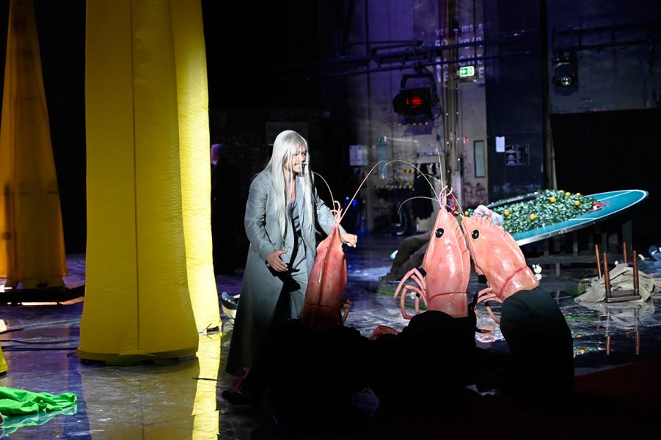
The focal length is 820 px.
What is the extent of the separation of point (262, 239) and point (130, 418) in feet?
4.37

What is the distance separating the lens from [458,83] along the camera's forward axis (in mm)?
17906

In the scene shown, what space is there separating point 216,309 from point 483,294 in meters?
3.25

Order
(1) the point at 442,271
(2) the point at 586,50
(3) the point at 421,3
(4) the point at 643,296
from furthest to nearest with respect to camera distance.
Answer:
1. (3) the point at 421,3
2. (2) the point at 586,50
3. (4) the point at 643,296
4. (1) the point at 442,271

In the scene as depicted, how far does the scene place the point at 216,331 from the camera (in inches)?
297

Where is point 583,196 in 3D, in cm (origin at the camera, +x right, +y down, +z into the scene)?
(340, -31, 1105)

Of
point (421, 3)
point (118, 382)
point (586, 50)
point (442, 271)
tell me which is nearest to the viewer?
point (442, 271)

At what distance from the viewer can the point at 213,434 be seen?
4.38 metres

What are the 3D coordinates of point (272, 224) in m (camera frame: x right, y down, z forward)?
(-0.37, 0.03, 5.32)

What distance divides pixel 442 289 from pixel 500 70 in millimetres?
11839

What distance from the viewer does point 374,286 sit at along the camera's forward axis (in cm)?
1021

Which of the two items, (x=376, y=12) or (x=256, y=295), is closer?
(x=256, y=295)

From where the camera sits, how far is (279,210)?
17.4 feet

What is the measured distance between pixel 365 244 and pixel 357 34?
5582 millimetres

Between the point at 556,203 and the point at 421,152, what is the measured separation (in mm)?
8231

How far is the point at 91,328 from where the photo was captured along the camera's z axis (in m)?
6.17

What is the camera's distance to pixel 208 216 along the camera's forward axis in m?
7.29

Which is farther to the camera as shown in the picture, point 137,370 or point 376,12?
point 376,12

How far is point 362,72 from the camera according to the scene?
1736 centimetres

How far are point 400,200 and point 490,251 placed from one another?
14.4m

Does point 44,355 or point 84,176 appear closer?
point 44,355

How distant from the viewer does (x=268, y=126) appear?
17.3 metres

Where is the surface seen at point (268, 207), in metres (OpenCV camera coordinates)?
(-0.40, -0.08, 5.34)
